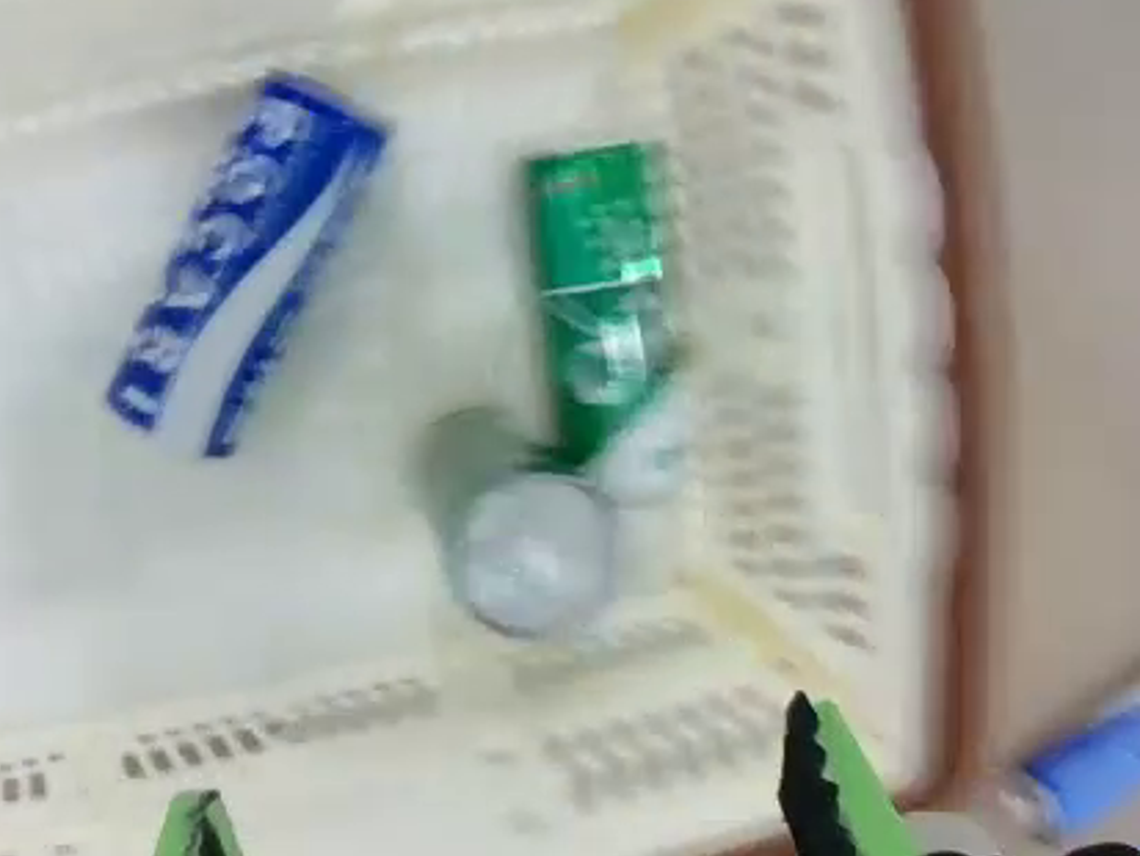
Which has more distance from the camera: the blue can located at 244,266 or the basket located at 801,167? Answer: blue can
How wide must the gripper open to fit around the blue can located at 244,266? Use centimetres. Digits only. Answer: 4.8
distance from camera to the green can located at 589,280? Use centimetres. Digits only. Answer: 34.1
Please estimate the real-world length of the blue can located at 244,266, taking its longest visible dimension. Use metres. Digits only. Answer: 0.130
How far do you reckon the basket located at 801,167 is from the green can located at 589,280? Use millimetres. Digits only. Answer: 101
